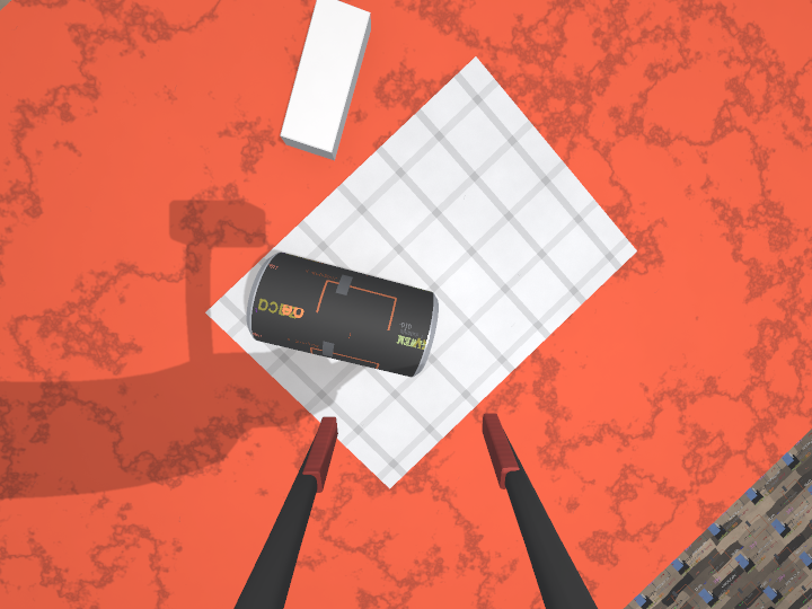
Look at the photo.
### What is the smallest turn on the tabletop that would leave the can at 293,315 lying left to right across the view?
approximately 15 degrees

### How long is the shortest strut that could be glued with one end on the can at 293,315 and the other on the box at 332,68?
approximately 8.6 cm

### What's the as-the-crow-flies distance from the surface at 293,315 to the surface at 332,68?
approximately 19.1 cm

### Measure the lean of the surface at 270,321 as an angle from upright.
approximately 68 degrees

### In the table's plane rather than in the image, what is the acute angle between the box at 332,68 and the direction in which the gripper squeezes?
approximately 72 degrees

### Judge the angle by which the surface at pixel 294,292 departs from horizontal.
approximately 18 degrees

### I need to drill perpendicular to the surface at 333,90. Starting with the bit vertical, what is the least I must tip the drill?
approximately 0 degrees

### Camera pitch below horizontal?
approximately 84 degrees

